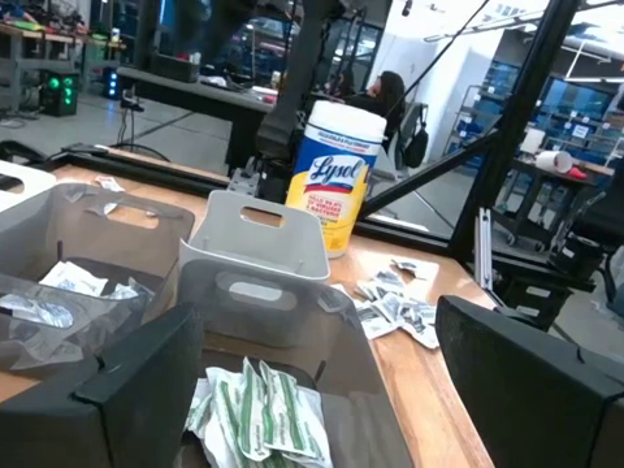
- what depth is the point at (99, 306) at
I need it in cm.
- approx. 26.1 cm
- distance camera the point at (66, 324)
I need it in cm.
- approx. 26.4 cm
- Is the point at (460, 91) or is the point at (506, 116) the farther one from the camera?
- the point at (460, 91)
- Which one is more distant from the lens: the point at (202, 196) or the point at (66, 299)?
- the point at (202, 196)
